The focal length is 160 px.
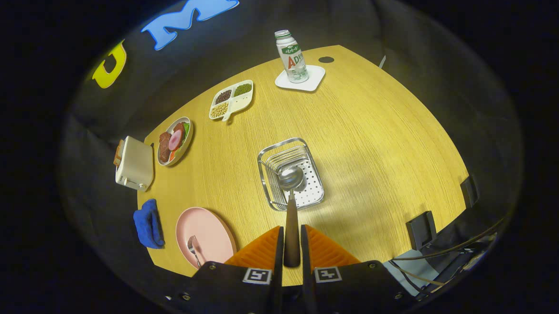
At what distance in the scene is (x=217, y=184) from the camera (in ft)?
1.202

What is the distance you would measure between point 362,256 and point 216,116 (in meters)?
0.576

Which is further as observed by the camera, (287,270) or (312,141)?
(312,141)

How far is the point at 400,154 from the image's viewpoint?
268 mm

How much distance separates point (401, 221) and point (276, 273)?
11.51 inches

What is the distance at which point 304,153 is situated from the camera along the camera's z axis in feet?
1.035

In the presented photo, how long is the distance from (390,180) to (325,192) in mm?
141

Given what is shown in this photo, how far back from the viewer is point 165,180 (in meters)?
0.449

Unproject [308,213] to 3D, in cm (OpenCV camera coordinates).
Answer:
(5.5, 12.3, 27.8)

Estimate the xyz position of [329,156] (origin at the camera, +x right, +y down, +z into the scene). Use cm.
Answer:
(10.4, -0.1, 31.4)

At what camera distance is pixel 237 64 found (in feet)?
1.729

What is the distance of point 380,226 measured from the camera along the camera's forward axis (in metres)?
0.225

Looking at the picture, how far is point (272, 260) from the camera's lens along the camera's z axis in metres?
0.078

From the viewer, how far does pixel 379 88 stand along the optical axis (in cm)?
34.7

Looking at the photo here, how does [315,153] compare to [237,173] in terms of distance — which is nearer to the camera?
[315,153]

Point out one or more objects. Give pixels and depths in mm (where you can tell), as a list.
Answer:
- shiny metal spoon (291, 198)
- round pink plate (210, 232): 306 mm
- small metal fork (192, 249): 293 mm
- pale wooden worktop (365, 132): 312 mm
- rectangular wire cutlery holder (271, 153)

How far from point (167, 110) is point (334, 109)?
2.473 feet

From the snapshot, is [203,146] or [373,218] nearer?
[373,218]
